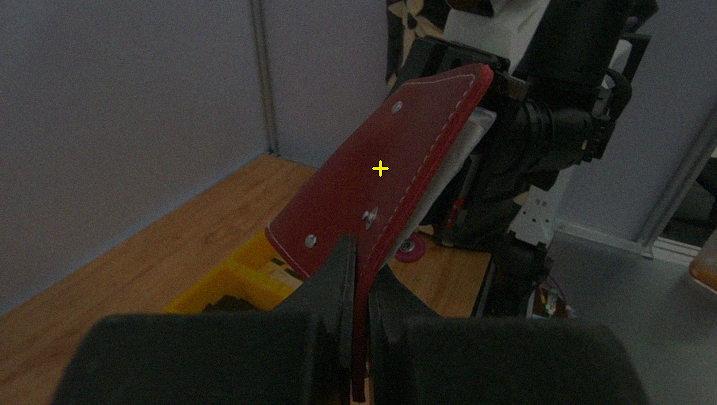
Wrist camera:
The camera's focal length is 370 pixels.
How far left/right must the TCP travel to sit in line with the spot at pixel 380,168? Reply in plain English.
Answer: About 0.6cm right.
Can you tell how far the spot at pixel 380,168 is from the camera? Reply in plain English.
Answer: 14.2cm or so.
